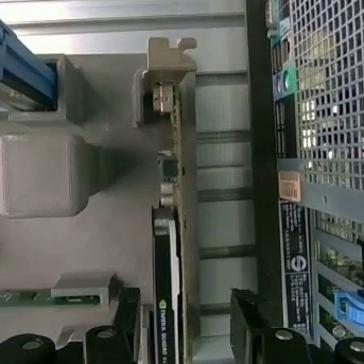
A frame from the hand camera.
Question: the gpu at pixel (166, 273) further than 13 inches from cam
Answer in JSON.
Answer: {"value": false}

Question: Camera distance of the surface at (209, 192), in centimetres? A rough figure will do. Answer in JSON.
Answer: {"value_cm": 29}

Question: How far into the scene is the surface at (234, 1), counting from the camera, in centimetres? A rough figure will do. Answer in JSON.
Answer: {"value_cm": 28}

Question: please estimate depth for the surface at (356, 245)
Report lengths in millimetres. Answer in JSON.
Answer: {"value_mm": 182}

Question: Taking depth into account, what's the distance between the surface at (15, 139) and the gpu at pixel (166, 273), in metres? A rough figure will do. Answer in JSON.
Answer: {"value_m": 0.10}

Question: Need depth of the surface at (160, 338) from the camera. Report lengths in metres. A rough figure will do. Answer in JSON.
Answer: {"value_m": 0.21}

